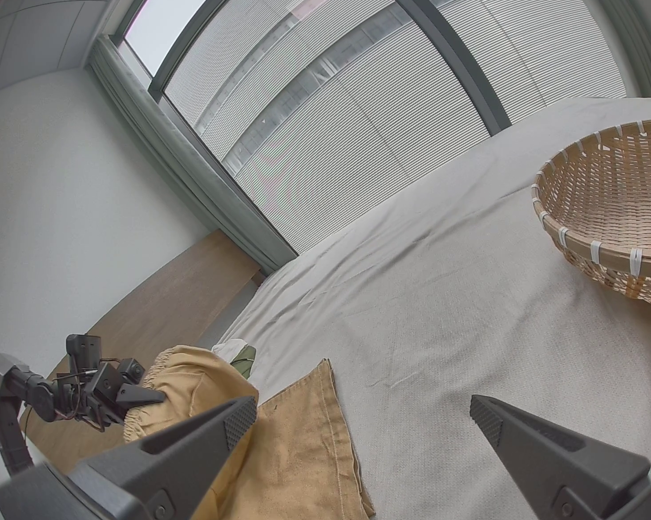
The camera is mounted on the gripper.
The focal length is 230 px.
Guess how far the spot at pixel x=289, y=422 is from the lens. It's roughly 28.1 centimeters from the lens.
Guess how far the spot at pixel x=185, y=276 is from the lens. It's roughly 117.5 centimeters from the lens.
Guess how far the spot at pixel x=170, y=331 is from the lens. It's roughly 96.8 centimeters from the lens.
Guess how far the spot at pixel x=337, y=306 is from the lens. It's roughly 49.3 centimeters from the lens.
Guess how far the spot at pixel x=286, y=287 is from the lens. It's roughly 96.0 centimeters from the lens.
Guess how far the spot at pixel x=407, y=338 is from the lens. It's roughly 27.2 centimeters from the lens.
